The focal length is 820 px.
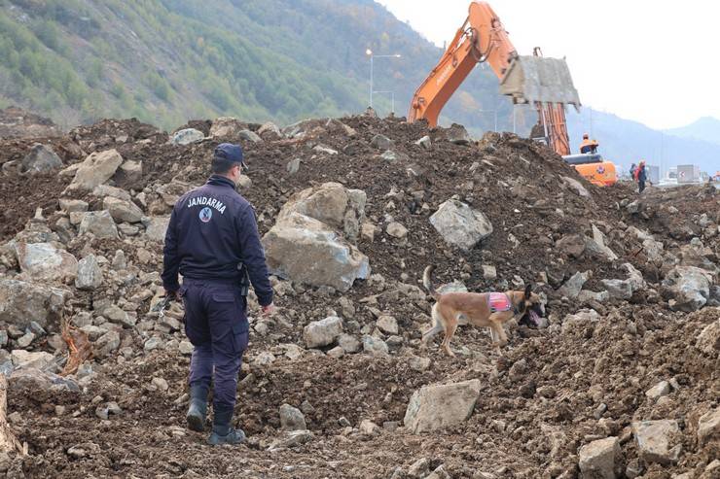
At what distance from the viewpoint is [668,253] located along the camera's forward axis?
1305cm

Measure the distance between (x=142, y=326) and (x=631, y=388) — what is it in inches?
195

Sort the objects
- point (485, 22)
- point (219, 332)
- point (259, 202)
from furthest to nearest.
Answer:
point (485, 22)
point (259, 202)
point (219, 332)

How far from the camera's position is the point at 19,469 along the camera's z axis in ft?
13.2

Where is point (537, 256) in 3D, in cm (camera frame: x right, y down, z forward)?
(234, 23, 1084)

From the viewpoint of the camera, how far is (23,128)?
75.2 feet

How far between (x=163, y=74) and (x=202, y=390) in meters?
59.8

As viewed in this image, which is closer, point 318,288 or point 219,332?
point 219,332

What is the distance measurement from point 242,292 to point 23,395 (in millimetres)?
1676

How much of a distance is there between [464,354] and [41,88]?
41.2 metres

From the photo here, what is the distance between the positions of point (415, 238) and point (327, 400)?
15.5 ft

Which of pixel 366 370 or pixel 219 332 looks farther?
pixel 366 370

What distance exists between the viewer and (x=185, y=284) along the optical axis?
548cm

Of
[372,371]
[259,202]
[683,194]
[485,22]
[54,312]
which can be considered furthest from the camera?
[683,194]

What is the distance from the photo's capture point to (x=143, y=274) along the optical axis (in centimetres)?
893

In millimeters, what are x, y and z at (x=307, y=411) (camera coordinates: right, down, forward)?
(-382, 1264, 6039)

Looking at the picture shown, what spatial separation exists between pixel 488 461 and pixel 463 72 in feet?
43.3

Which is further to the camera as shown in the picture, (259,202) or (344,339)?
(259,202)

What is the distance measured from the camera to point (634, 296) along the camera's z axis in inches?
418

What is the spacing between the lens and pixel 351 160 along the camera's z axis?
12.2 metres

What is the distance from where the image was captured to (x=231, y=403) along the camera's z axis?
5.36 metres

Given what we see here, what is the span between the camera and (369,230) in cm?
1042

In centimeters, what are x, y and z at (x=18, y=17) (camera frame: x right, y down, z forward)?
(-2130, -1386, 5141)
